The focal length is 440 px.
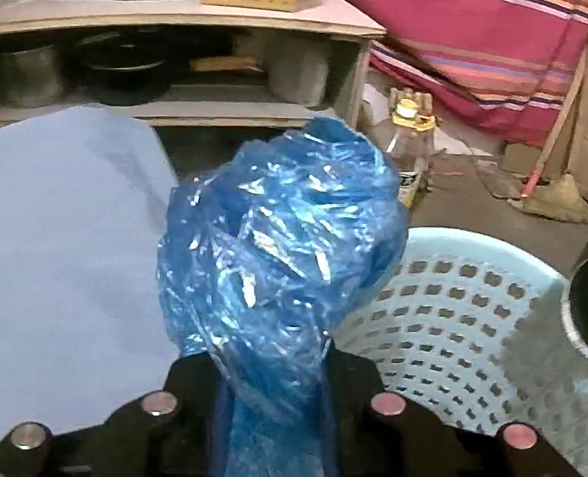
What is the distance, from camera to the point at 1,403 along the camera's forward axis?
18.7 centimetres

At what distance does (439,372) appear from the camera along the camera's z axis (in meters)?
0.40

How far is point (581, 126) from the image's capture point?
50.61 inches

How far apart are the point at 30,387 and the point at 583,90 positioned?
165.3 cm

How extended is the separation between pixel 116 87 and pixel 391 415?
0.77m

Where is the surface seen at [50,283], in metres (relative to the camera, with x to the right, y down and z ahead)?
(-0.159, 0.032, 0.254)

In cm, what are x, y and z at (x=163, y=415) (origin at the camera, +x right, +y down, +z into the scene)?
(-2.4, 3.3, 7.3)

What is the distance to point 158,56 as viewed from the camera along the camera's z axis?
0.70m

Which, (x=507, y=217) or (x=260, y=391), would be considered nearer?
(x=260, y=391)

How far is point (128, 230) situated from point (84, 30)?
0.61m

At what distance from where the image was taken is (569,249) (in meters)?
1.20

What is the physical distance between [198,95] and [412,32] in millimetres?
607

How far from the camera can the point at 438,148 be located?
1415 millimetres

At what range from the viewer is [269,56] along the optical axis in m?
0.78

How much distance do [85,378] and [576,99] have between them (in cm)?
159.9

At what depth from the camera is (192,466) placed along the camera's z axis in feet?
0.22

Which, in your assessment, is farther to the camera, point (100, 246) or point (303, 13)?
point (303, 13)

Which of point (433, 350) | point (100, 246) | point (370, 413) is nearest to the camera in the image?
point (370, 413)

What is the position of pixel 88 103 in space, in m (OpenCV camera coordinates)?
(-0.385, -0.250, 0.723)

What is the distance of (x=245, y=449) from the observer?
4.04 inches

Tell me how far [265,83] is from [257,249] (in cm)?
78.9

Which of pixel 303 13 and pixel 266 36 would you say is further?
pixel 266 36

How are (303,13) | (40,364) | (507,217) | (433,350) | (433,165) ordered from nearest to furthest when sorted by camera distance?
(40,364)
(433,350)
(303,13)
(507,217)
(433,165)
